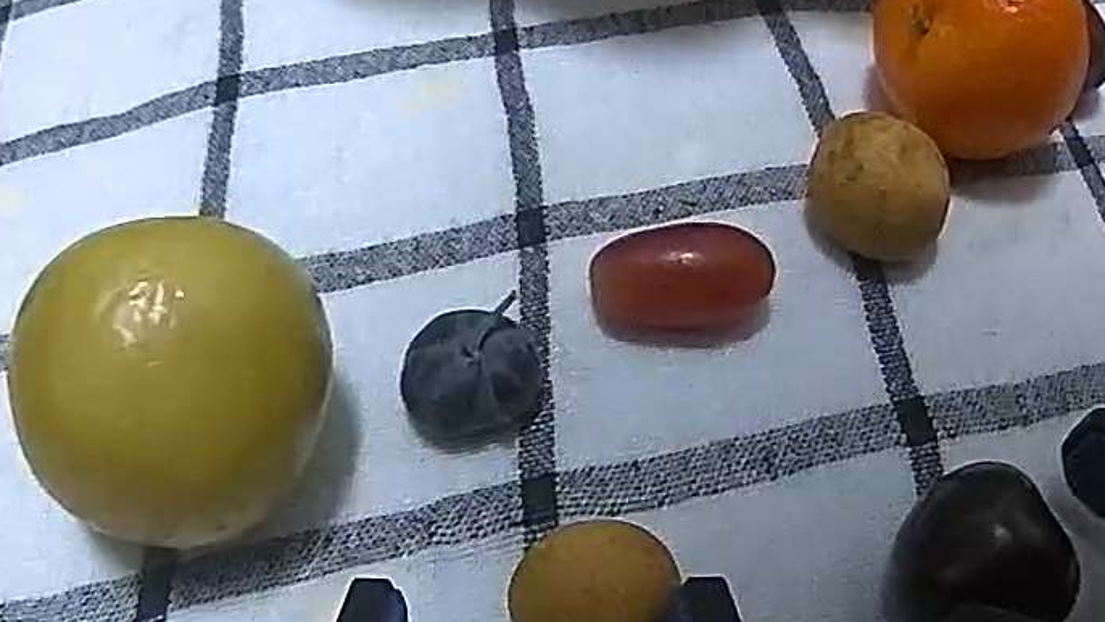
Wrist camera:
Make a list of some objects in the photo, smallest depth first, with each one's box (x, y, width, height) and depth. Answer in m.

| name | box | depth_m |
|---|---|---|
| yellow green round fruit | [6, 216, 326, 332] | 0.115 |
| blueberry | [399, 309, 147, 134] | 0.145 |
| red grape | [590, 222, 185, 112] | 0.154 |
| small brown round fruit | [805, 111, 145, 152] | 0.157 |

